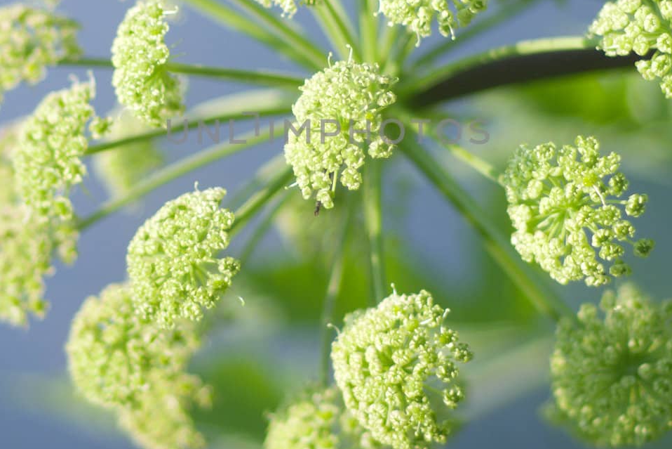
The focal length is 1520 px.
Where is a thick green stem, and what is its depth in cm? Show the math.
Position in the image: (485, 230)
Endpoints: (405, 138), (559, 316)
Size in the image = sqrt((559 - 405)**2 + (316 - 138)**2) = 235 px
Real size ~ 3.2 cm
Distance from the camera = focal length * real size / size in the image = 1520 * 3.2 / 235 = 20.7 cm
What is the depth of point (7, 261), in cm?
21.5
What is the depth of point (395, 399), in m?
0.185
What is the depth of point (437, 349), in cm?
18.5
